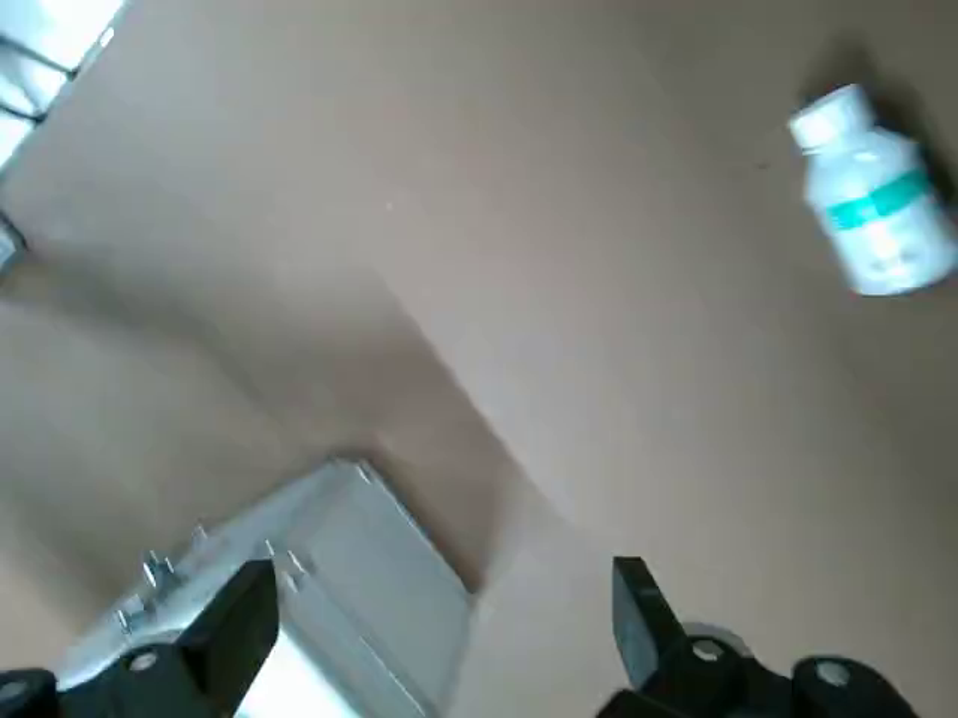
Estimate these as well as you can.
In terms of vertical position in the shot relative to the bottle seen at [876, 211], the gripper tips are further down.
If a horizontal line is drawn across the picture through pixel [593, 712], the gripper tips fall above it.
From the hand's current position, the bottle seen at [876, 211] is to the right.
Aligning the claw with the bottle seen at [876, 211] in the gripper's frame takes 19.8 centimeters right and 11.2 centimeters up.
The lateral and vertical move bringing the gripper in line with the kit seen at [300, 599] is 8.8 centimeters left and 8.9 centimeters down.
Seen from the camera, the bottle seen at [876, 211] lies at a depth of 27.7 centimeters.
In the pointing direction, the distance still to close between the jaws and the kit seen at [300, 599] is 14.2 centimeters.
